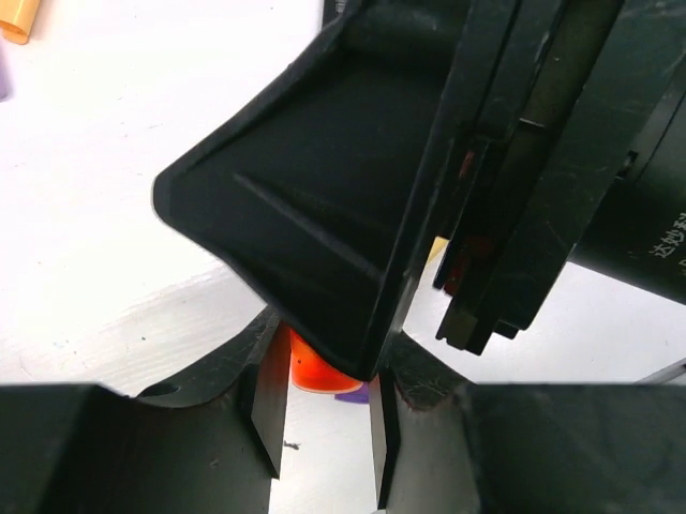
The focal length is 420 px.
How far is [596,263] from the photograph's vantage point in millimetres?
98

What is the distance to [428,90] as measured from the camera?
0.07m

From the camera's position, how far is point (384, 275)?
8.3 centimetres

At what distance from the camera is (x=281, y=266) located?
0.10 m

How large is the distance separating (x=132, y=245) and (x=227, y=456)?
25.5cm

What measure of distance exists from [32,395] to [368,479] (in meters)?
0.32

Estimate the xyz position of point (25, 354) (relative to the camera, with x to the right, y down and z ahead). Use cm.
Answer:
(-20.9, 6.0, 27.0)

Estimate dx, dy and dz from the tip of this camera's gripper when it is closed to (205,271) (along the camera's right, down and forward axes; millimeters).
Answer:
(-92, -10, 143)

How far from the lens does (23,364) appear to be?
0.27 metres

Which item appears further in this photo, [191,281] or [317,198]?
[191,281]

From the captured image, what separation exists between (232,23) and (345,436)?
312 millimetres

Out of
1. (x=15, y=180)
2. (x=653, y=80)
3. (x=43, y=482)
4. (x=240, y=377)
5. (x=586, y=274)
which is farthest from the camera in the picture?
(x=586, y=274)

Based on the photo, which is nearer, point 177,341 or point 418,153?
point 418,153

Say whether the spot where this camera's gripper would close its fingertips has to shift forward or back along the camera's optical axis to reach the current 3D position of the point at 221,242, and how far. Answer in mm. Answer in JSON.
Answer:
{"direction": "back", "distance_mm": 45}

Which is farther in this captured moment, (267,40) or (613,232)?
(267,40)

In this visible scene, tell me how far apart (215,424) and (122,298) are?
0.26 meters

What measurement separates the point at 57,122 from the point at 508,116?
31.5cm

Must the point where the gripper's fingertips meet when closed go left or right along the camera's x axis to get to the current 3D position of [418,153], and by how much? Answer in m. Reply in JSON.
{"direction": "right", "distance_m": 0.019}

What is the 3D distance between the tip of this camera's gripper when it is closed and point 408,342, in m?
0.05

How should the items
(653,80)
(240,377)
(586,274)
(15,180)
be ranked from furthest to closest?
(586,274)
(15,180)
(240,377)
(653,80)

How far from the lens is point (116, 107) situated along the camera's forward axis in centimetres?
28.5

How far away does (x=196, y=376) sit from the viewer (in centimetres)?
8.2

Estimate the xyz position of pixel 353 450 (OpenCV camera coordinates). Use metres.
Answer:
(0.005, 0.138, 0.307)

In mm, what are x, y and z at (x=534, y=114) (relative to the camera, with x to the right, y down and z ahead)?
(32, -26, 71)

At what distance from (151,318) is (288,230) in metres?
0.23

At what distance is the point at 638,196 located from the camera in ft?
0.27

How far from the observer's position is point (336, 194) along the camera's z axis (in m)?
0.09
